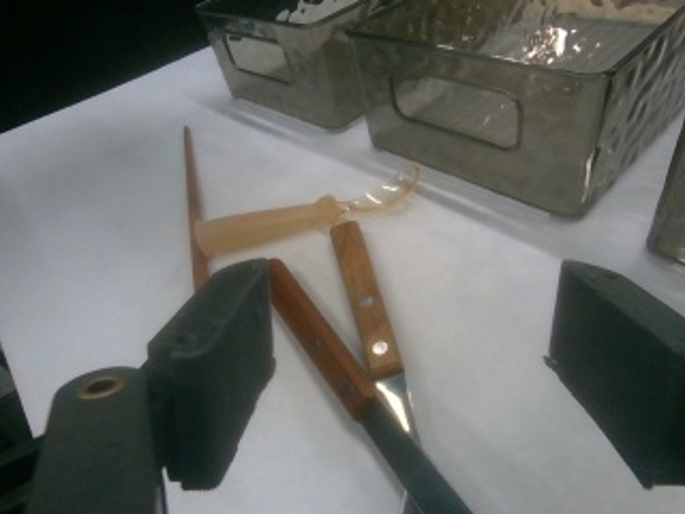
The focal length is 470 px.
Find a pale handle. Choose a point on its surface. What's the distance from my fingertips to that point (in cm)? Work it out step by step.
Where the fingertips would meet: pixel (406, 284), depth ≈ 11.2 cm
Pale handle: pixel (242, 230), depth ≈ 25.9 cm
Forward = object depth - fingertip depth = 25.9 - 11.2 = 14.7 cm
Right of the fingertips ≈ -7.9 cm
Down from the fingertips ≈ -2.1 cm
Straight-line distance = √(forward² + right² + down²) = √(14.7² + (-7.9)² + (-2.1)²) = 16.8 cm
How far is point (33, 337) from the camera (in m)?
0.239
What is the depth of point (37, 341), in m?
0.236
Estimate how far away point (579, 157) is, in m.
0.210
